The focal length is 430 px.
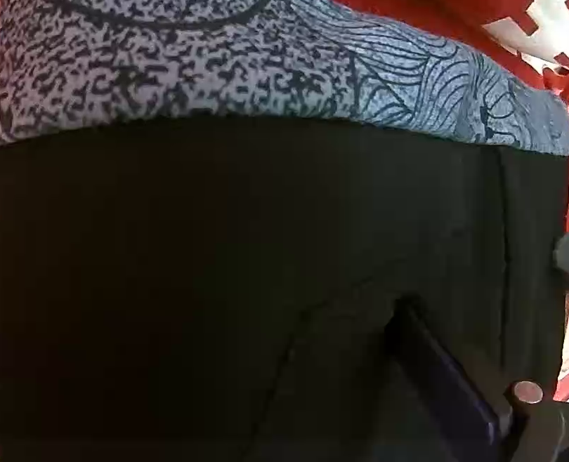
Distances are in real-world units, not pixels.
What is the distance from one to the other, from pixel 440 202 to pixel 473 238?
29mm

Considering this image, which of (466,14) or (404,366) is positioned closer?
(404,366)

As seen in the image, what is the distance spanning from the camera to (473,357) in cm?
9.0

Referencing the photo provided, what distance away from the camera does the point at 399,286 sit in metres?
0.12

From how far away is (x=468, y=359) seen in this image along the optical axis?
0.09 m

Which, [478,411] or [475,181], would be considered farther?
[475,181]

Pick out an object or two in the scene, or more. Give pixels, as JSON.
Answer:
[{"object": "grey patterned waistband", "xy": [205, 37]}, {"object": "folded black pants", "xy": [240, 325]}]

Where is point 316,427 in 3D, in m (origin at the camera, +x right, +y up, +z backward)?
(0.009, -0.048, -0.099)

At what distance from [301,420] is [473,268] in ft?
0.28

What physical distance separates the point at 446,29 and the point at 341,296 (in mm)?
216

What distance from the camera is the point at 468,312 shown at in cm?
14.6

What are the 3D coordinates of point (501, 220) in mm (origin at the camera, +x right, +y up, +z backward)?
(87, 1, -158)

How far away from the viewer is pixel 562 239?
200 mm

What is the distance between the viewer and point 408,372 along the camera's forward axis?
107 millimetres

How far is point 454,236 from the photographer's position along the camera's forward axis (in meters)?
0.14

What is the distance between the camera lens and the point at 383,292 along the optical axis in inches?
4.42

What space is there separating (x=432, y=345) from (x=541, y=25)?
0.29 metres
